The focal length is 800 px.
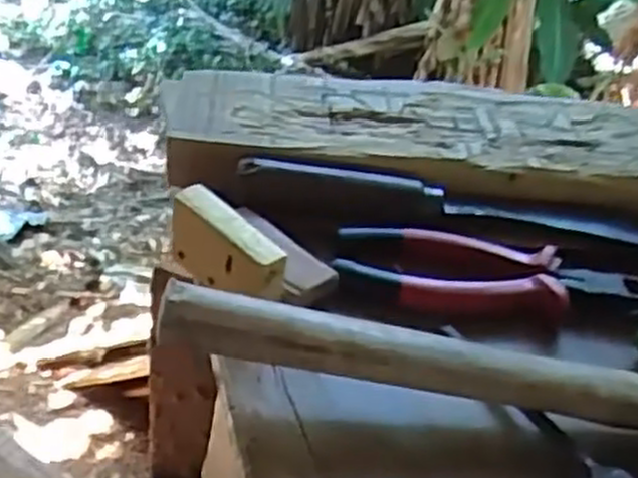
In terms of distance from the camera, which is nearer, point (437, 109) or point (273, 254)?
point (273, 254)

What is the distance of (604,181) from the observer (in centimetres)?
54.4

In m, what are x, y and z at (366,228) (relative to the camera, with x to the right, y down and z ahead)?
(0.028, -0.006, 0.499)

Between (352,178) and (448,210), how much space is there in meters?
0.07

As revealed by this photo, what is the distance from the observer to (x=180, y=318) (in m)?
0.37

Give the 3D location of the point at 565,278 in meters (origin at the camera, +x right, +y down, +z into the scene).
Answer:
(0.141, 0.023, 0.484)

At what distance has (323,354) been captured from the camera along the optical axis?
378 millimetres

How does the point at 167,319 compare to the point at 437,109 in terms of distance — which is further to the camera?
the point at 437,109

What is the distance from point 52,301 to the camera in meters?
2.45

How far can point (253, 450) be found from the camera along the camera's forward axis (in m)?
0.37

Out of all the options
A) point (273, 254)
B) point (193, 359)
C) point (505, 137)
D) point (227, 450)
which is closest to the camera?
point (273, 254)

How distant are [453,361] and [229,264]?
12.9 cm

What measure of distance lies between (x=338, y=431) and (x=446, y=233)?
0.541ft

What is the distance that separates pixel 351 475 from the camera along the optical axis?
369mm

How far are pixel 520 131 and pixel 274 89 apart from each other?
0.570ft

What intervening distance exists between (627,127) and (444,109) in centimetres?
12.9

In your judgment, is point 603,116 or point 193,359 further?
point 193,359

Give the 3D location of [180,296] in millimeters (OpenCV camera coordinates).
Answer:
(-66, 27, 376)

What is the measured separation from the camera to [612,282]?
0.49m

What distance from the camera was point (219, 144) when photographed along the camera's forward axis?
513mm

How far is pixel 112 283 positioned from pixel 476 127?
2.28 metres

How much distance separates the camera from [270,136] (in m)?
0.53

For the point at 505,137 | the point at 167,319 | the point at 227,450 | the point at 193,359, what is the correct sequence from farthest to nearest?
1. the point at 193,359
2. the point at 505,137
3. the point at 227,450
4. the point at 167,319
